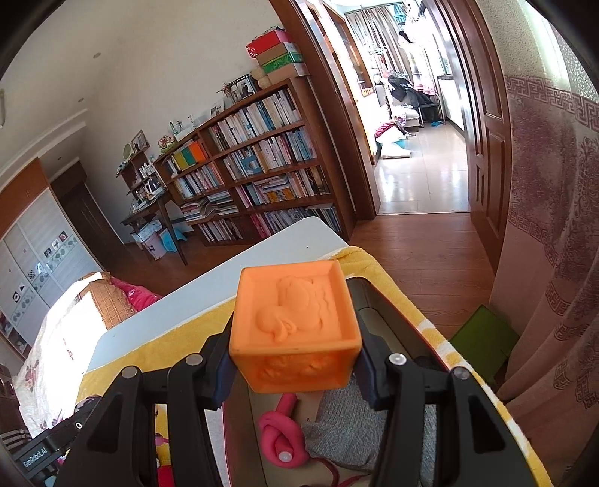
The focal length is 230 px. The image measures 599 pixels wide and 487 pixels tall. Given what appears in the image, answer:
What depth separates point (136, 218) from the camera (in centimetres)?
221.1

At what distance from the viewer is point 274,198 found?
1638 millimetres

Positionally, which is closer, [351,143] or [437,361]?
[437,361]

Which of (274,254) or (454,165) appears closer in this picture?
(274,254)

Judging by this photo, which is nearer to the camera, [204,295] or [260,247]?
[204,295]

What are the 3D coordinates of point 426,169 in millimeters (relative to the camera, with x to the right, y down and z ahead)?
(1355, -887, 1955)

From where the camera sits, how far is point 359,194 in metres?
1.518

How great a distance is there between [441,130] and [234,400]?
4.166m

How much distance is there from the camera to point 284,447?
145mm

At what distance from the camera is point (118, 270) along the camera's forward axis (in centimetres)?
327.9

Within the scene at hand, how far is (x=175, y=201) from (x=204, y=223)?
0.384 m

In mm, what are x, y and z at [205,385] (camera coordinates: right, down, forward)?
(-31, 44, 66)

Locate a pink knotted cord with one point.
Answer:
[280, 438]

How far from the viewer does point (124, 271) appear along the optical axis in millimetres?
3091

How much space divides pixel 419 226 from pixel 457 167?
3.774ft

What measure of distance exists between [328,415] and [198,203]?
6.911 ft

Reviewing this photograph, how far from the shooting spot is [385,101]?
116.93 inches

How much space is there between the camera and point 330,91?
1.089 m
